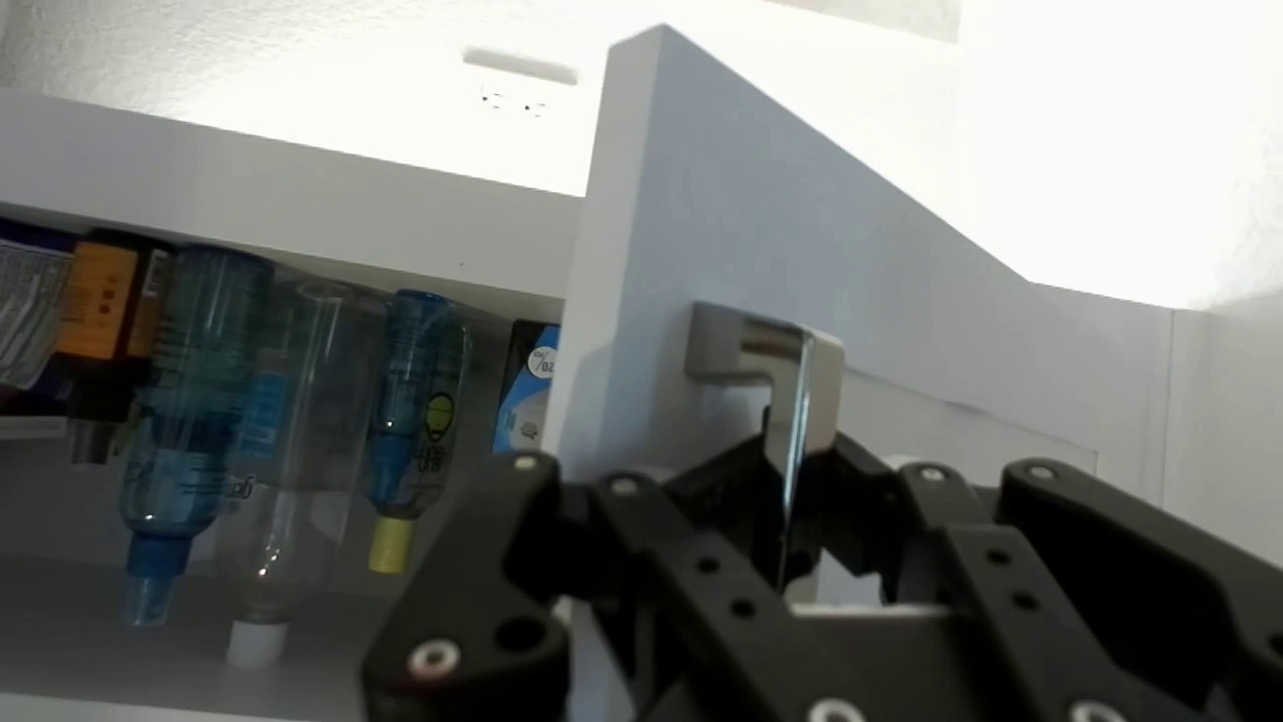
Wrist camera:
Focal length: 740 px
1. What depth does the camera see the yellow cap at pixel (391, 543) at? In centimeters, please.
Somewhere near 49.8 cm.
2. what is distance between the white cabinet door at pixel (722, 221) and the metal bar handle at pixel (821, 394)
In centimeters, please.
Around 5.1 cm, point to point.
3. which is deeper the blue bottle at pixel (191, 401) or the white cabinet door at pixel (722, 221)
The blue bottle, I'd say.
